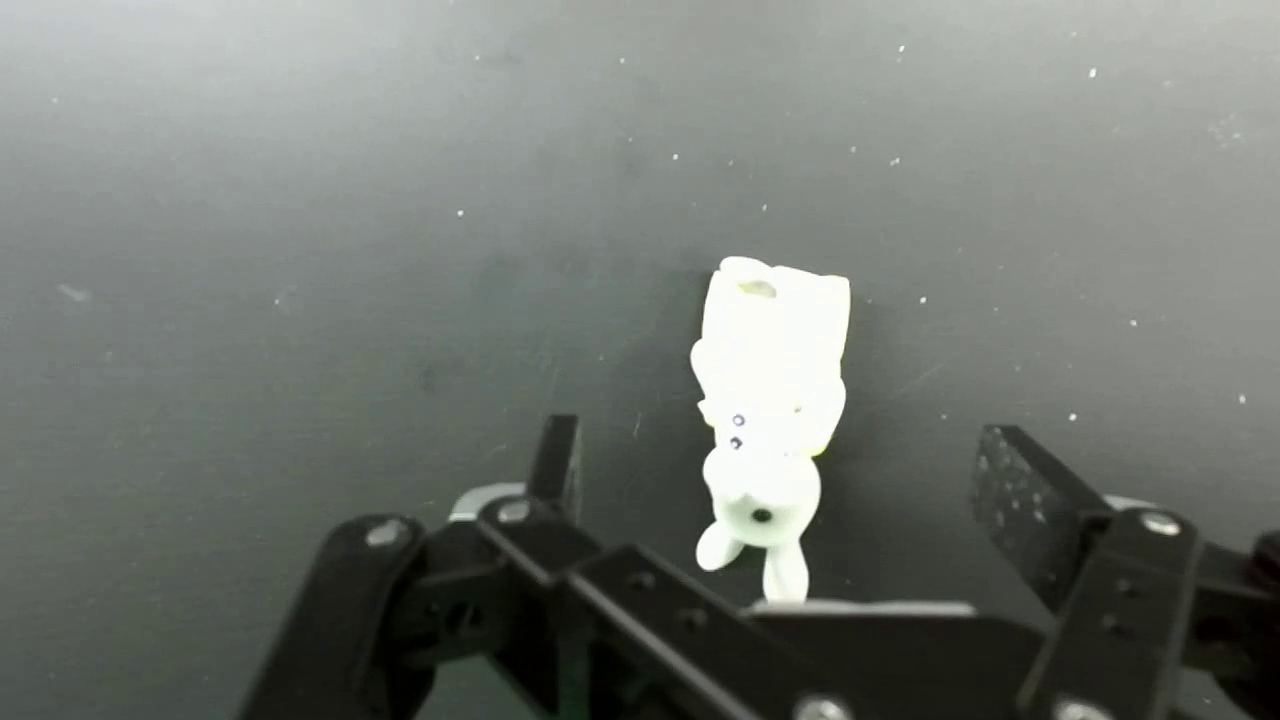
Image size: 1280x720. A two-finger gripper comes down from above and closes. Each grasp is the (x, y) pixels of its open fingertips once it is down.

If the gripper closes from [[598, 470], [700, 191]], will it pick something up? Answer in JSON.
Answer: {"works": false, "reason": "misses"}

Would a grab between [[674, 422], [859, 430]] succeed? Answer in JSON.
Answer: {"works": true}

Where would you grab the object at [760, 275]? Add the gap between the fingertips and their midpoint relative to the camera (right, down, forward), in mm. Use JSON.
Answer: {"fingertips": [[665, 421], [866, 437]], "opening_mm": 60, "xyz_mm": [36, 20, 221]}

